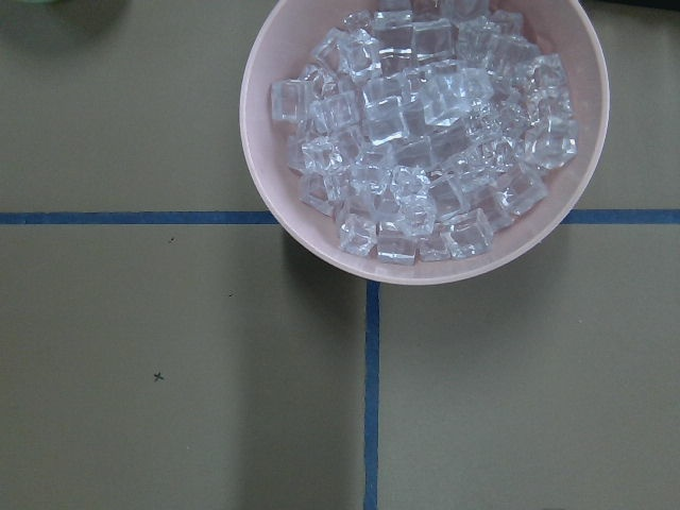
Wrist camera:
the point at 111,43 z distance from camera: 406 mm
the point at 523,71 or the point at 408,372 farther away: the point at 408,372
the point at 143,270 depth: 392 mm
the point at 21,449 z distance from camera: 396 mm
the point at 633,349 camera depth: 344 mm
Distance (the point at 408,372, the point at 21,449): 318 mm
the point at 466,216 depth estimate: 307 mm
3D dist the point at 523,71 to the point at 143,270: 310 mm
